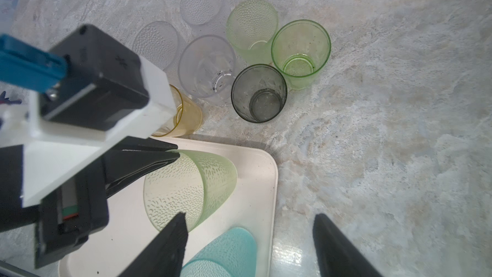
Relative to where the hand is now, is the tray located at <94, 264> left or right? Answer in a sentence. Aligning the TCP with the tray located at <94, 264> requires a shift to the left.
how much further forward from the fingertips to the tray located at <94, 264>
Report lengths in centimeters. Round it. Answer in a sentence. Depth-wise, along the approach, the tray located at <94, 264> lies in front of the fingers by 13 cm.
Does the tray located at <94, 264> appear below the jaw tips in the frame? Yes.
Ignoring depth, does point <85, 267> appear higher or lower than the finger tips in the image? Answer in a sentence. Point <85, 267> is lower in the image.
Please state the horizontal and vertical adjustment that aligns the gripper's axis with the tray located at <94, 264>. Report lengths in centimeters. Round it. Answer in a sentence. To line the gripper up with the tray located at <94, 264> in its own frame, it should move 28 cm left and 29 cm down.
